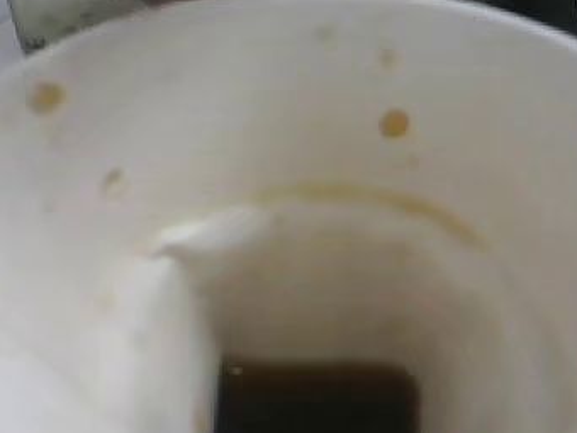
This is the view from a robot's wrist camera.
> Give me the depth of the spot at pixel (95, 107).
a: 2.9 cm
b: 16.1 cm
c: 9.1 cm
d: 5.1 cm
c
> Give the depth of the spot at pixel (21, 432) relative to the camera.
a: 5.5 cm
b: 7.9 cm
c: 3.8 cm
b
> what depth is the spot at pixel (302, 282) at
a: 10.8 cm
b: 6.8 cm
a
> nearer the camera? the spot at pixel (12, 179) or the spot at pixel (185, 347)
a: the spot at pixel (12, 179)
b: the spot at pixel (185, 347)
a
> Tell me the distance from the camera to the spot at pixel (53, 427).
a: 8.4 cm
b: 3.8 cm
a
